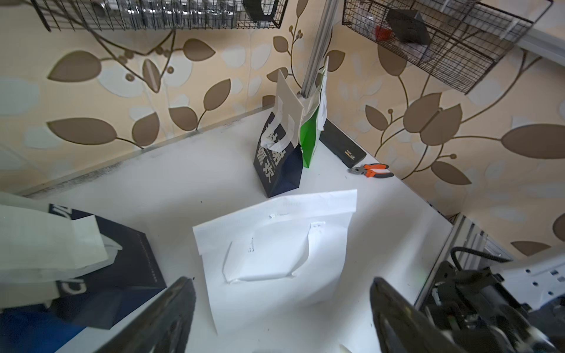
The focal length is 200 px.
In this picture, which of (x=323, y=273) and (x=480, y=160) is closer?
(x=323, y=273)

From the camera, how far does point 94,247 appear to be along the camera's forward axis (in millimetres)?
258

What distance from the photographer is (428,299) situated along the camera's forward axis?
0.458 m

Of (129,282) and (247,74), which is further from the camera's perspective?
(247,74)

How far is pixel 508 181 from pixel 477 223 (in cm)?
15.9

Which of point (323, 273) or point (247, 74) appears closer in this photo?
point (323, 273)

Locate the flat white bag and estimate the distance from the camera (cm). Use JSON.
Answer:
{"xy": [275, 244], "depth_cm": 28.9}

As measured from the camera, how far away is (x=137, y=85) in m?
0.460

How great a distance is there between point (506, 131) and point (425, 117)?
0.181 meters

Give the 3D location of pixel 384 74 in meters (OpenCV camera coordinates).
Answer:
(0.342, -0.316, 0.659)

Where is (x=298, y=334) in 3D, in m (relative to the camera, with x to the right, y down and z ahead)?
(0.032, 0.283, 0.374)

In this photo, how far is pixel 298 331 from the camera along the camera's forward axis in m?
0.377

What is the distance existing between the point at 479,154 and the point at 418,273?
36.6 cm

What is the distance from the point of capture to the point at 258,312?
350 mm

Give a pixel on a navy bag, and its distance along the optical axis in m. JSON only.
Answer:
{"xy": [278, 165], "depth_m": 0.450}

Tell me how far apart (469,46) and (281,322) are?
0.704m

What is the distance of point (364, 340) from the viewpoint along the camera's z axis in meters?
0.389

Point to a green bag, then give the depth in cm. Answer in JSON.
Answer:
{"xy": [310, 143], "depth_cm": 56.8}

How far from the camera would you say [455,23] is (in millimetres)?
464

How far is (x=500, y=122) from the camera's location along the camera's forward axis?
0.502 m
